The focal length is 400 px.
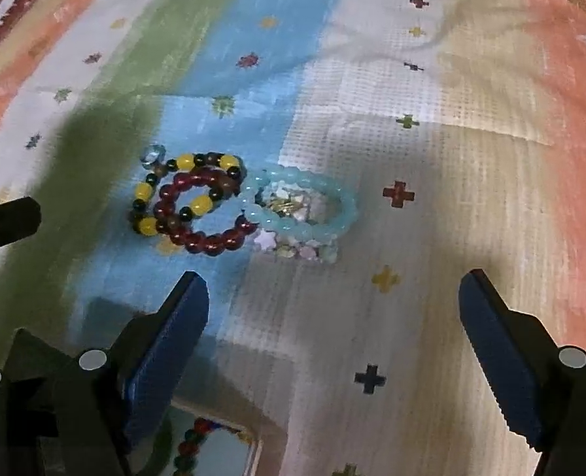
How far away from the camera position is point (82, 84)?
35.0 centimetres

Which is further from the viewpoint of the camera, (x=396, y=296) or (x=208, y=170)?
(x=208, y=170)

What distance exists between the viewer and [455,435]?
0.18m

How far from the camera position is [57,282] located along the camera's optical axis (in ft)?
0.85

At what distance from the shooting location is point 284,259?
0.25 m

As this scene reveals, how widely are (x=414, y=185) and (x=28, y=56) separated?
0.49 m

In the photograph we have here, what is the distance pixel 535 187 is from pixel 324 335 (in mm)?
169

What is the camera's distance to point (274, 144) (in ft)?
0.92

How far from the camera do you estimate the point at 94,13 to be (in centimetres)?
41.2

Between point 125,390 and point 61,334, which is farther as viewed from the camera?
point 61,334

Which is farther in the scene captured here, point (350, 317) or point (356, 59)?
point (356, 59)

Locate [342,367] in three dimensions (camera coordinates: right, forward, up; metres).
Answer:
(0.026, 0.214, -0.072)

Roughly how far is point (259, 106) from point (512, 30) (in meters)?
0.25

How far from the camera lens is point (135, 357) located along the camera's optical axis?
8.4 cm

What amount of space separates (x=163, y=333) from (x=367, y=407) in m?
0.15

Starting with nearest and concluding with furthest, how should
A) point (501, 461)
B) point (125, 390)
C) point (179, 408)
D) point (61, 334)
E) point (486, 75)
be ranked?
point (125, 390)
point (501, 461)
point (179, 408)
point (61, 334)
point (486, 75)

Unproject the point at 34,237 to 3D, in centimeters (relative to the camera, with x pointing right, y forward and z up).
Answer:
(-21.0, 27.7, -0.8)

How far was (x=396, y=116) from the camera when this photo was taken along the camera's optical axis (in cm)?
27.4

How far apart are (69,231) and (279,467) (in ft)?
0.72

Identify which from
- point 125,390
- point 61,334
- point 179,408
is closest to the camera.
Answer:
point 125,390

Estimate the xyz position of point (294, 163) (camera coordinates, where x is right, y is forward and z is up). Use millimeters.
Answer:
(1, 273, 51)

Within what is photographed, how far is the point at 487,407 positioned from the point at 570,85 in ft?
0.87

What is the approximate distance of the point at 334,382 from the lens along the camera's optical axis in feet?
0.69
